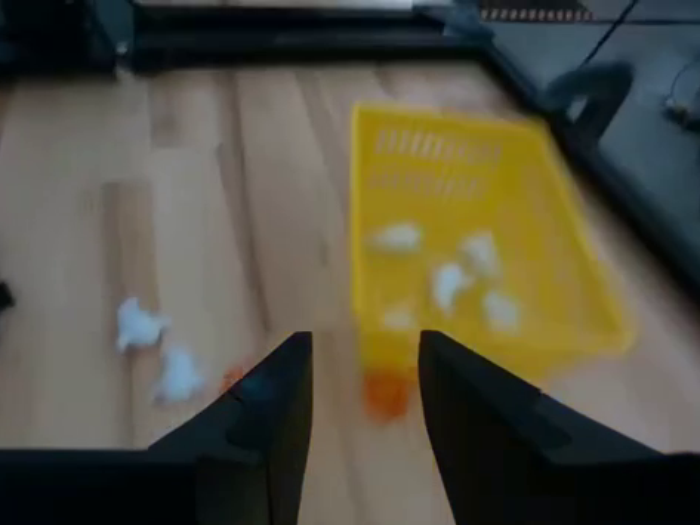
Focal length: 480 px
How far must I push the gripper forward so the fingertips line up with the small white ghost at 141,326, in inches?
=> about 4.0 inches
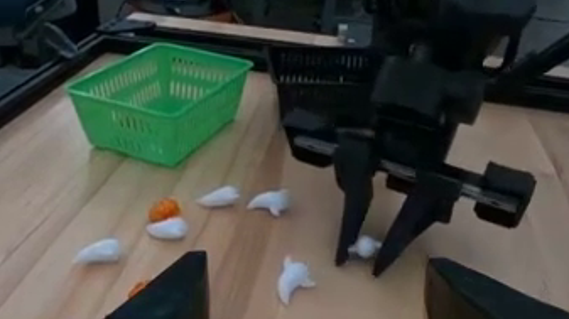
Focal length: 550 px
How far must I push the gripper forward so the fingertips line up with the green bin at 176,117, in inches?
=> about 13.3 inches
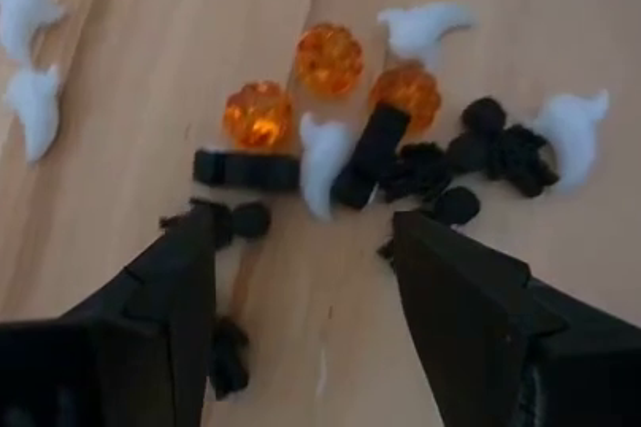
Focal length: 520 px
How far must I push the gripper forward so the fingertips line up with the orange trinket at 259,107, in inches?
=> about 2.5 inches
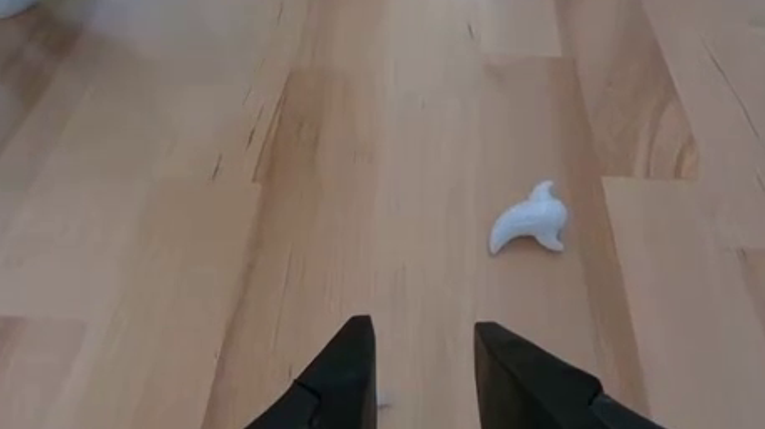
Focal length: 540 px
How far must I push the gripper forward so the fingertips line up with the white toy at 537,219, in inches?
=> about 3.8 inches
